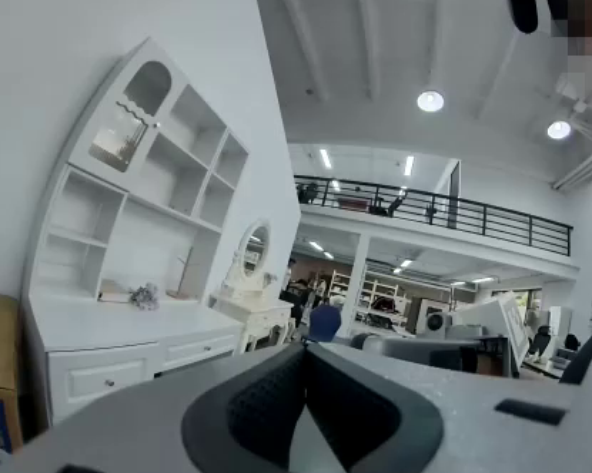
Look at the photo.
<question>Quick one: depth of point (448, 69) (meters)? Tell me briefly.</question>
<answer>The estimated depth of point (448, 69) from the camera is 3.17 m.</answer>
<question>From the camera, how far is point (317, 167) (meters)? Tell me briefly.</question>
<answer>Point (317, 167) sits 6.38 m from the camera.</answer>
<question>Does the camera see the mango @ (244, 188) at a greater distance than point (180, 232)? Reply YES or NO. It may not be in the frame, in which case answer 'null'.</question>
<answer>null</answer>
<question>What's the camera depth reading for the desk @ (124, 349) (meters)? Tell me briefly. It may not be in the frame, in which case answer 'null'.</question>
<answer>The desk @ (124, 349) lies at roughly 0.54 m from the camera.</answer>
